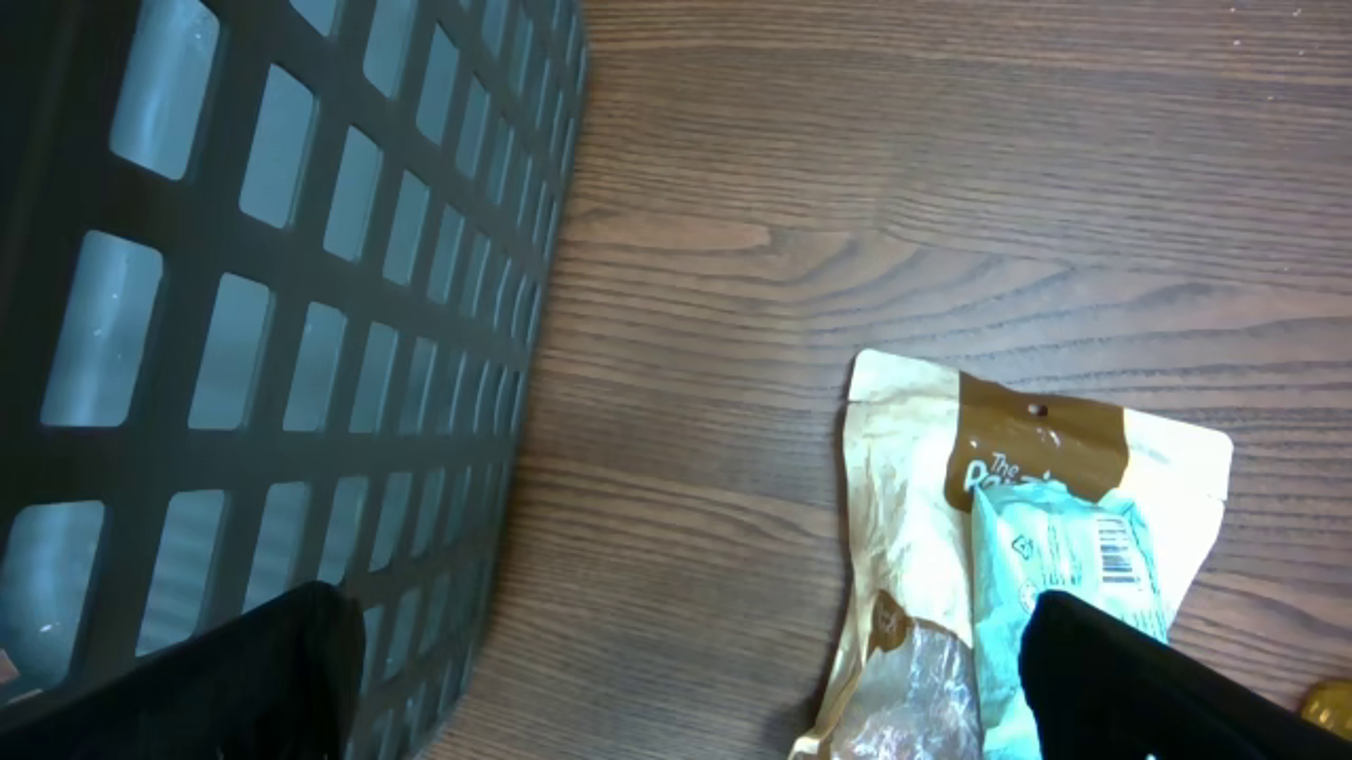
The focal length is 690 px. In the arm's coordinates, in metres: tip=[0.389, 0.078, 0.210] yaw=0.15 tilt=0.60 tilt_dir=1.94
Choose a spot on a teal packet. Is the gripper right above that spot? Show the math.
Teal packet: at (1059, 541)
Going straight down, the gripper lands at: (743, 517)
Gap right in the picture ~ 0.117 m
Gap up in the picture ~ -0.003 m
Picture right, in the arm's axes = (cos(yaw), sin(yaw)) = (cos(0.15), sin(0.15)) = (0.989, 0.149)
Picture up, in the arm's axes = (-sin(yaw), cos(yaw)) = (-0.149, 0.989)
Move = gap right * picture right + gap up * picture up = 0.117 * (0.989, 0.149) + (-0.003) * (-0.149, 0.989) = (0.116, 0.014) m
Target = tip + move = (0.389, 0.078) + (0.116, 0.014) = (0.505, 0.092) m
Length of the move = sqrt(0.116**2 + 0.014**2) = 0.117 m
Lined up (within 0.02 m)? 0.117 >= 0.02, so no
